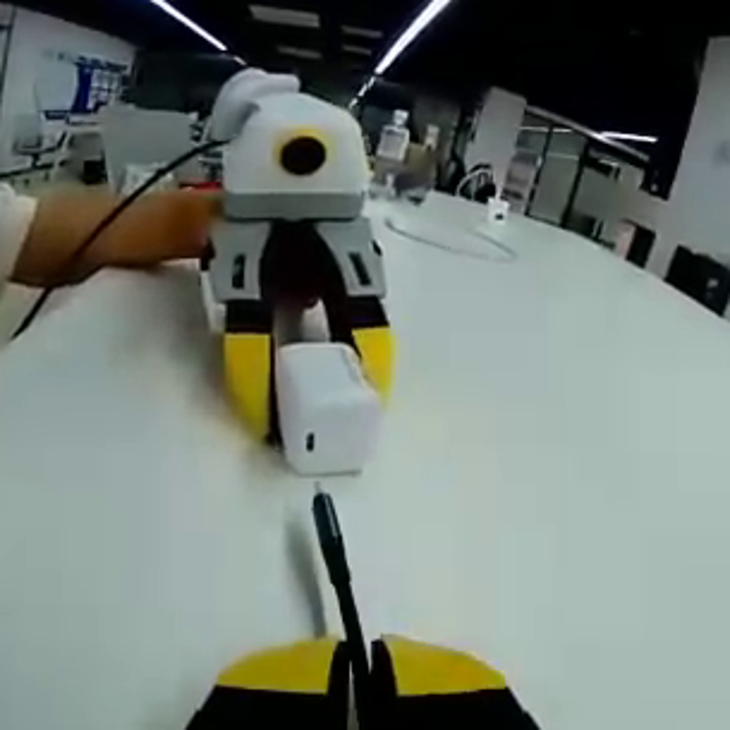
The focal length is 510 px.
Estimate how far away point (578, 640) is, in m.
0.151
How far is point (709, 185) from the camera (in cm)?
237.3
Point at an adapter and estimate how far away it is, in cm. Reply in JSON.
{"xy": [326, 412], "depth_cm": 18.6}
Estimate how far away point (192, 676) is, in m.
0.116
